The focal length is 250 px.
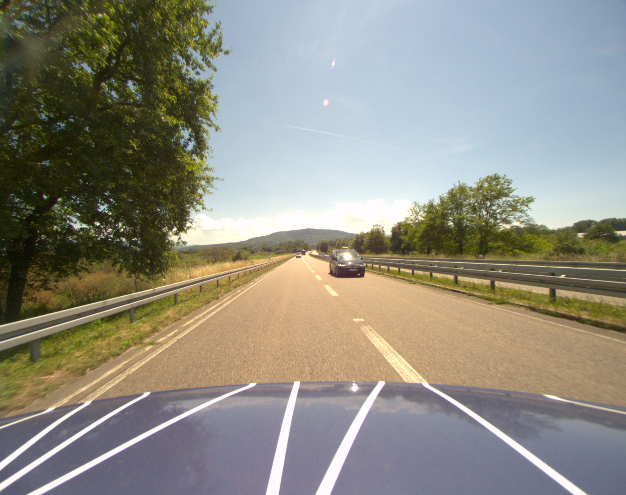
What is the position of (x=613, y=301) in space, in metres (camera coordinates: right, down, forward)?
(5.99, 1.10, 5.38)

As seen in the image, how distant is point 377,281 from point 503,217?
103ft

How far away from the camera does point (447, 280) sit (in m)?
12.2

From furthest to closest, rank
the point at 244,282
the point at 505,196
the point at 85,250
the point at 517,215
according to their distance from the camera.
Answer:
the point at 517,215 → the point at 505,196 → the point at 244,282 → the point at 85,250

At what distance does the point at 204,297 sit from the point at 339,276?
33.9 feet

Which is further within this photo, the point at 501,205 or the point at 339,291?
the point at 501,205

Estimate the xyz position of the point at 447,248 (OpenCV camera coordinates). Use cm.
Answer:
(2761, 27, 5417)

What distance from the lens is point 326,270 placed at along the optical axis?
76.8 ft

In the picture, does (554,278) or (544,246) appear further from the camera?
(544,246)

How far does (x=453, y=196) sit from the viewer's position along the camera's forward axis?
4059 centimetres

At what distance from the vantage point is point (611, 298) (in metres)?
5.47

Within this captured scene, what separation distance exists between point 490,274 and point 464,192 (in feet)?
120

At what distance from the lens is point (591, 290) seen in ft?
18.8

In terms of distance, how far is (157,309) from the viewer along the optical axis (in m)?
7.34

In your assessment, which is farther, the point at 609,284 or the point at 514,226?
the point at 514,226

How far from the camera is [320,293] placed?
1041 cm

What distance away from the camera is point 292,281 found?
1482cm

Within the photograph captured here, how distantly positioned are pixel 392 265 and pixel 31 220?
17.5 m

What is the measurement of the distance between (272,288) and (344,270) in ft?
25.2

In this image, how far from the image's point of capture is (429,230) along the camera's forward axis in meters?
43.7

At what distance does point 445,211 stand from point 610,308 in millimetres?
45749

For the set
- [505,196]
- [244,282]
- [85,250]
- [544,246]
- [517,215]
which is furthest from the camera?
[517,215]

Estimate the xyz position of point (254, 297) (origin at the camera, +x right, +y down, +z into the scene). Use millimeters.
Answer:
(-2389, 1987, 9729)
